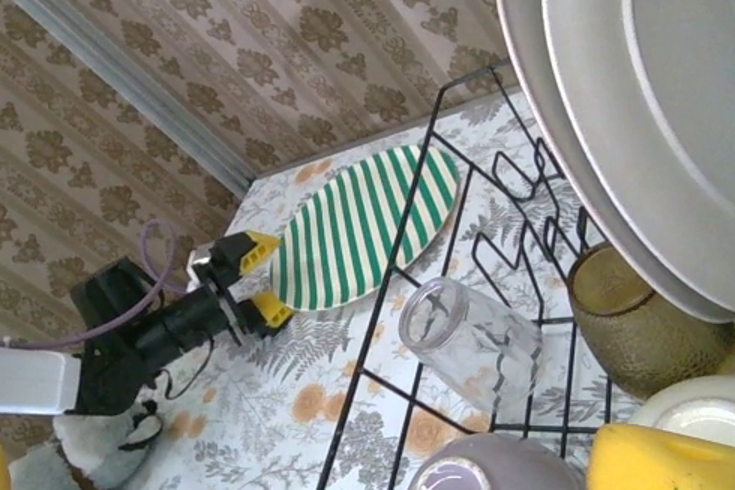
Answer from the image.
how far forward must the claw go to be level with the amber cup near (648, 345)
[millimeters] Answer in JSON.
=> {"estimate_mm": 174}
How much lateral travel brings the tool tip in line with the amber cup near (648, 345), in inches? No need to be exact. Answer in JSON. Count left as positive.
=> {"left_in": -7}
